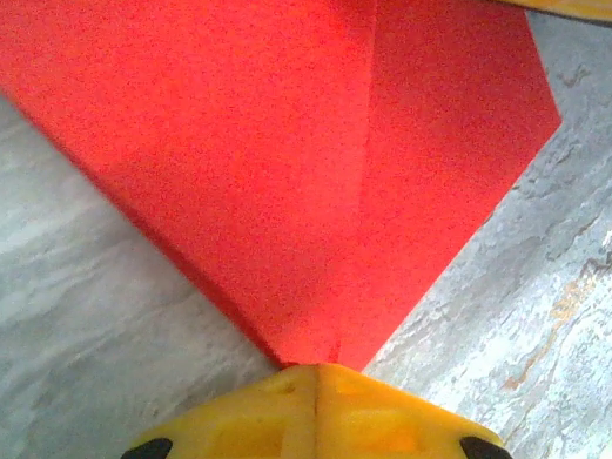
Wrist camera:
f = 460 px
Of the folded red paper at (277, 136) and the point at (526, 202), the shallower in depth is the folded red paper at (277, 136).
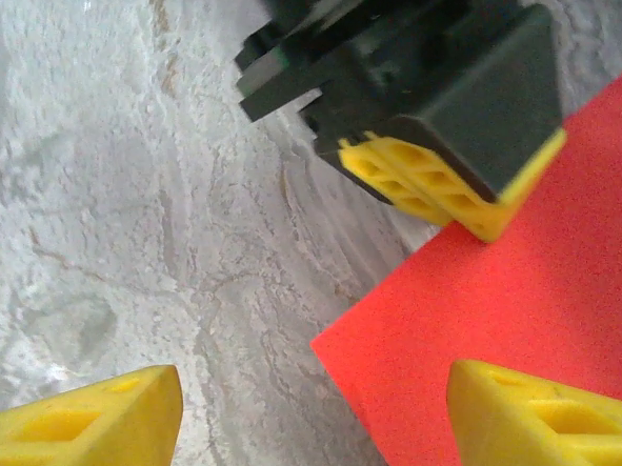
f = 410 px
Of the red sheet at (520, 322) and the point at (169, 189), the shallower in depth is the red sheet at (520, 322).
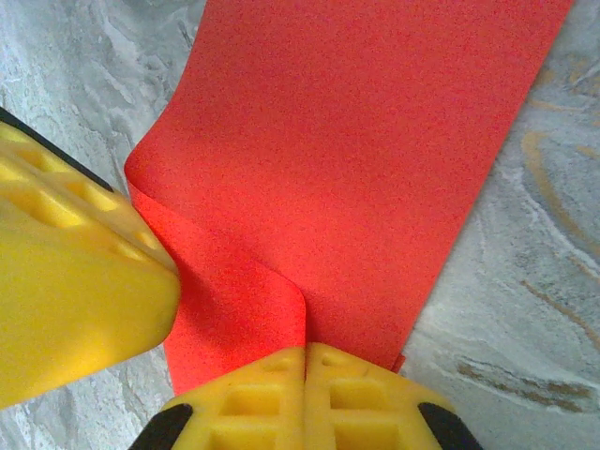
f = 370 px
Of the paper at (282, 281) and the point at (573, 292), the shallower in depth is the point at (573, 292).
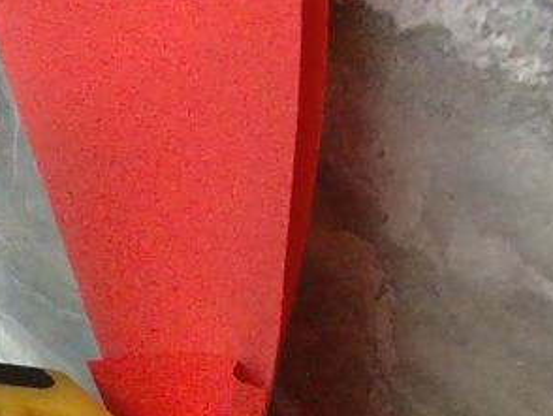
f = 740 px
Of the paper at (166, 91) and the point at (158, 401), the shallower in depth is the paper at (166, 91).
